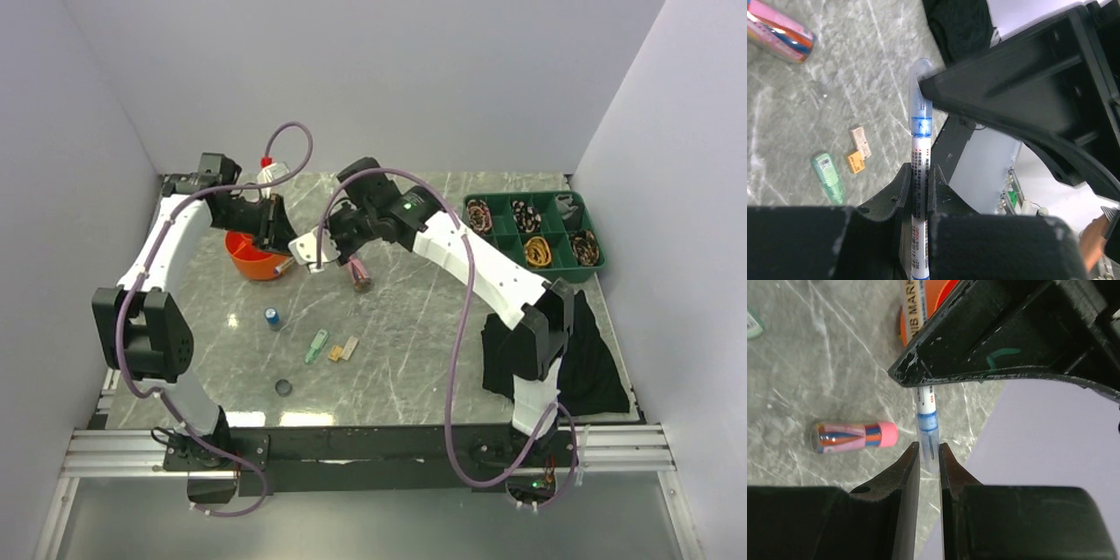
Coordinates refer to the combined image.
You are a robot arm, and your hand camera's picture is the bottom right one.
Measure the width of the pink tube at (855, 437) from the image. Measure in inches. Tell me briefly. Answer: The real width of the pink tube at (855, 437) is roughly 1.5 in.
Tell me how long the pink tube at (855, 437) is, end to end. Measure in inches. Tell me briefly. Answer: End to end, the pink tube at (855, 437) spans about 5.0 in.
distance from the marker at (910, 303) to the pink tube at (855, 437) (inches)? Tell me briefly. Answer: The distance separating the marker at (910, 303) and the pink tube at (855, 437) is roughly 10.3 in.
depth of the marker at (910, 303)
Measure in inches. Tell me briefly. Answer: From the viewpoint of this photo, the marker at (910, 303) is 4.3 in away.
